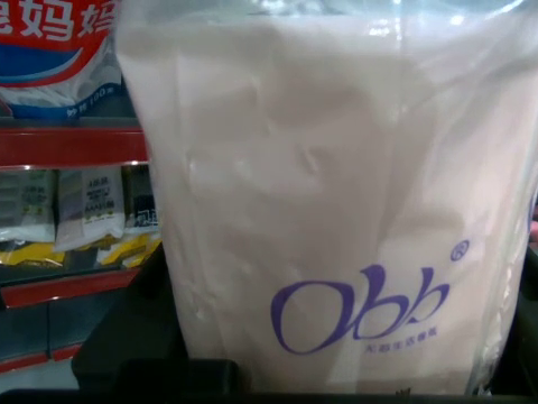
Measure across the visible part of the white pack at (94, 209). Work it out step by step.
Physical span ~ 11.5 cm
Opposite edges: (59, 209), (122, 209)
Span in the image = 122 - 59 = 63 px
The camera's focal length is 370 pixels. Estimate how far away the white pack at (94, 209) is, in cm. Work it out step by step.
Depth = focal length * physical span / span in the image = 370 * 11.5 / 63 = 67.5 cm
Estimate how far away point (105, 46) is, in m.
0.31
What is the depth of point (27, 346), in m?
0.89
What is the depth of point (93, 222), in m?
0.63
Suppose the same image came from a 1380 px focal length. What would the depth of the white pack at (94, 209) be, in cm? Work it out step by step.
Depth = focal length * physical span / span in the image = 1380 * 11.5 / 63 = 251.9 cm
